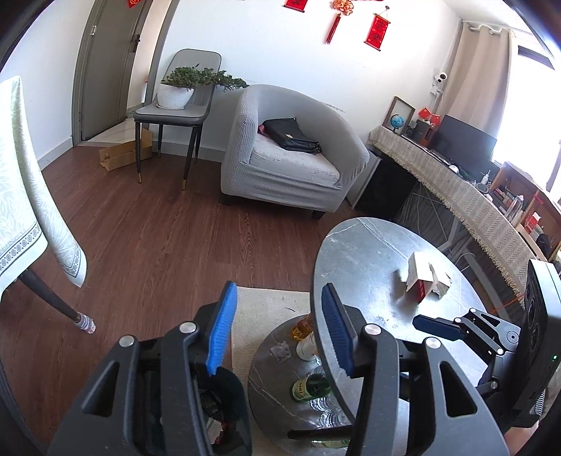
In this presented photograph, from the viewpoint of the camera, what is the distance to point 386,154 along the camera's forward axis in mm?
1366

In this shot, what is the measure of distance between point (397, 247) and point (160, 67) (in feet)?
5.451

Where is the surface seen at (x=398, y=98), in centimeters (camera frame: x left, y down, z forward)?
(-95.8, -107.3, 127.7)

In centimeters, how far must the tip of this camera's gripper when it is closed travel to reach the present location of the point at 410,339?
20.6

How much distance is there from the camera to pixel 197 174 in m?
1.325

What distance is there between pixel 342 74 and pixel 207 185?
122.0 cm

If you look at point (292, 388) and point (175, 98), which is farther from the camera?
point (175, 98)

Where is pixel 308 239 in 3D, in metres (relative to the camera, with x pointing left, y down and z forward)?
(-0.160, 0.036, 1.164)

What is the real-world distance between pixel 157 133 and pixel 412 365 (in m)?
1.718

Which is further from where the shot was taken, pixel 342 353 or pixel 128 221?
pixel 128 221

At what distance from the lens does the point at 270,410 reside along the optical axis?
38.6 cm

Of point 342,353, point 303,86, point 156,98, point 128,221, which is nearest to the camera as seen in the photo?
point 342,353

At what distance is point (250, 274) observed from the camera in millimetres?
864

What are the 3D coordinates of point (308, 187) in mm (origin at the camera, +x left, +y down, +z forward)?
(-153, -225, 1071)

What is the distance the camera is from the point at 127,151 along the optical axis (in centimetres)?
116.6

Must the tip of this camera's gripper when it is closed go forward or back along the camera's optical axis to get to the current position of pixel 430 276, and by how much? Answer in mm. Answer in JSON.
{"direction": "forward", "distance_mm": 119}

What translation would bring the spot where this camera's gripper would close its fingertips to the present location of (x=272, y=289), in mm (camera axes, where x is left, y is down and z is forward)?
(25, 192, 710)

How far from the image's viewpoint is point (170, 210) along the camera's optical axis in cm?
99.0

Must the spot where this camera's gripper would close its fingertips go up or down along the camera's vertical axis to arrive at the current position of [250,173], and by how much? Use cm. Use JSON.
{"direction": "up", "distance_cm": 31.0}

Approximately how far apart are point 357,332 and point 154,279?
0.793 meters

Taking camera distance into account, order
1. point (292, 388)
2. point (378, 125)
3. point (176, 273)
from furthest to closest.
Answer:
point (378, 125)
point (176, 273)
point (292, 388)

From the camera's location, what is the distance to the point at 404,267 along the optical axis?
12.72 inches

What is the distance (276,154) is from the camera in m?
0.970

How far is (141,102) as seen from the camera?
2.049 m

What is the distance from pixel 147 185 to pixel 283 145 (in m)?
0.817

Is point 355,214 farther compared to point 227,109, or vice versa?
point 355,214

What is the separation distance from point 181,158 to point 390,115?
166.8cm
